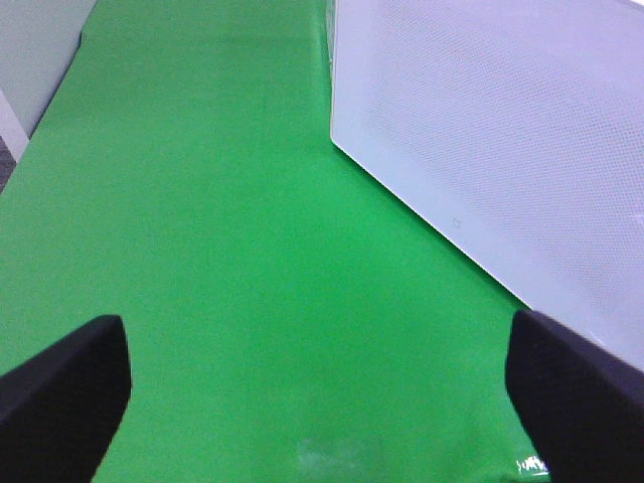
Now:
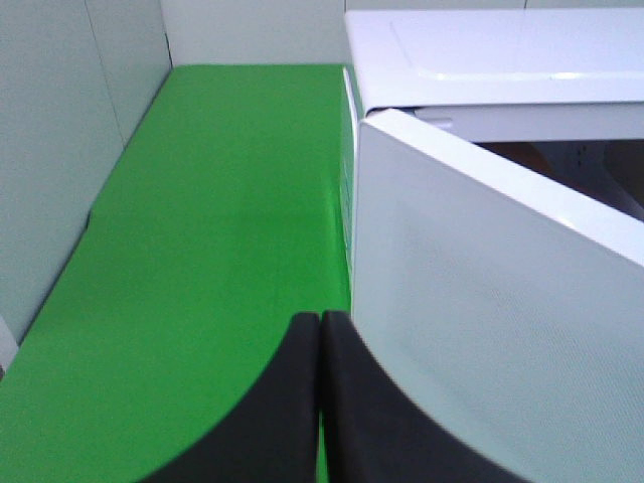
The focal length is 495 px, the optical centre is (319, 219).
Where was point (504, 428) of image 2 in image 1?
[453, 167]
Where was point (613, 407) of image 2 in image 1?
[536, 116]
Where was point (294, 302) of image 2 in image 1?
[280, 109]
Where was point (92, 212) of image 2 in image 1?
[83, 33]
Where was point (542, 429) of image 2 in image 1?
[482, 156]
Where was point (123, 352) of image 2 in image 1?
[126, 144]
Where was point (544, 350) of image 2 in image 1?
[488, 80]
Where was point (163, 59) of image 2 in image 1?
out of view
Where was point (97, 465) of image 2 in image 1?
[113, 220]
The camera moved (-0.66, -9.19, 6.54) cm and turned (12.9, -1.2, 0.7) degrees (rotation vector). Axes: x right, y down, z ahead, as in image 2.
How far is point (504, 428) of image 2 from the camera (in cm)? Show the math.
Match in image 1: (453, 167)
Lens distortion: small
Without the rotation = (453, 167) rotated by (-12.9, 1.2, -0.7) degrees = (464, 277)
Parallax in y = 277 - 428 = -151 px
Pixels from centre = 277 - 219 = 58 px
Depth = (focal length × move down - pixels from centre × move ahead) / parallax = (495 × (-9.19) - 58 × 6.54) / (-151) = (-4549.05 - 379.32) / (-151) = -4928.37 / (-151) = 32.6 cm
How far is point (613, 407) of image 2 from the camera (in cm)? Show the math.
Match in image 1: (536, 116)
Lens distortion: small
Without the rotation = (536, 116) rotated by (-12.9, 1.2, -0.7) degrees = (543, 226)
Parallax in y = 226 - 407 = -181 px
Pixels from centre = 226 - 219 = 7 px
Depth = (focal length × move down - pixels from centre × move ahead) / parallax = (495 × (-9.19) - 7 × 6.54) / (-181) = (-4549.05 - 45.78) / (-181) = -4594.83 / (-181) = 25.4 cm
